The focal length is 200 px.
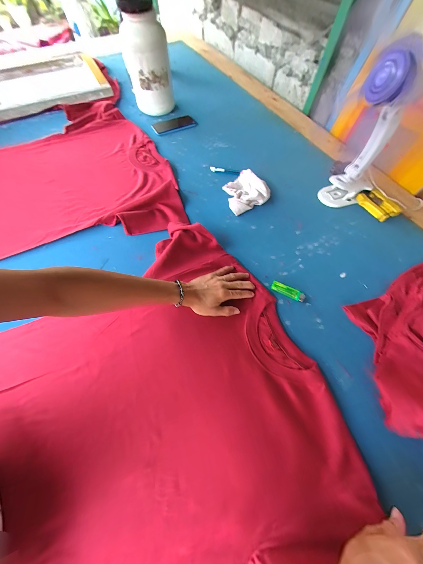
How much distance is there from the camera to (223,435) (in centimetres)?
35.2

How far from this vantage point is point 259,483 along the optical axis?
0.321 m

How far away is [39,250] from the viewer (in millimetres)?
505

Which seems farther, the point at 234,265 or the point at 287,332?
the point at 234,265

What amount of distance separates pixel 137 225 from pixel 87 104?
0.628 metres

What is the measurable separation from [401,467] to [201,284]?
0.471m

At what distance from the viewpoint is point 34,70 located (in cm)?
78.8

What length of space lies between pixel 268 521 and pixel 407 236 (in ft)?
2.348

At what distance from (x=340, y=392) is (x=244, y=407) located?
0.191 m

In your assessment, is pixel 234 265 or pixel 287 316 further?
pixel 234 265

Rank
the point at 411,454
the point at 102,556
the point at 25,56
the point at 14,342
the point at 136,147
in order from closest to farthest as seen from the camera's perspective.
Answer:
the point at 102,556 → the point at 411,454 → the point at 14,342 → the point at 136,147 → the point at 25,56

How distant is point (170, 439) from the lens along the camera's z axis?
0.351 meters

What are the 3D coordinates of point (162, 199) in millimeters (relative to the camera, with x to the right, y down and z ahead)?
(-145, -242, 585)

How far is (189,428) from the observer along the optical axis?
0.360 meters

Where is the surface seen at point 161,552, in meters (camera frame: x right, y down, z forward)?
(-0.072, 0.392, 0.287)

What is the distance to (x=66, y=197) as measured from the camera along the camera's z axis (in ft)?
1.951

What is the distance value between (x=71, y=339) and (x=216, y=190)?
558 mm

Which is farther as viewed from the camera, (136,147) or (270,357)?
(136,147)

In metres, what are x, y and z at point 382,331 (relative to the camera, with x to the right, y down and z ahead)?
(0.361, 0.104, 0.419)

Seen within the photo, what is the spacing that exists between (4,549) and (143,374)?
0.269 meters

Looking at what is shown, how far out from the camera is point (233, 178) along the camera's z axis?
65.5 cm

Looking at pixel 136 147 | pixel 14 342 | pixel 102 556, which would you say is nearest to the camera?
pixel 102 556

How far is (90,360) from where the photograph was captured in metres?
0.400
